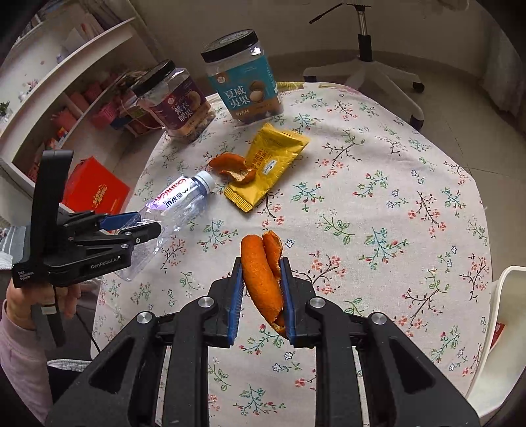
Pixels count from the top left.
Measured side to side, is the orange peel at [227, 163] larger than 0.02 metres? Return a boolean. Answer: true
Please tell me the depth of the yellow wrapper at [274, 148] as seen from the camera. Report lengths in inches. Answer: It's roughly 10.6 inches from the lens.
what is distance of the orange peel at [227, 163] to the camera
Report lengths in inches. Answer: 11.3 inches.
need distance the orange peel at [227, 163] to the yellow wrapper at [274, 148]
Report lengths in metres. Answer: Around 0.072 metres.
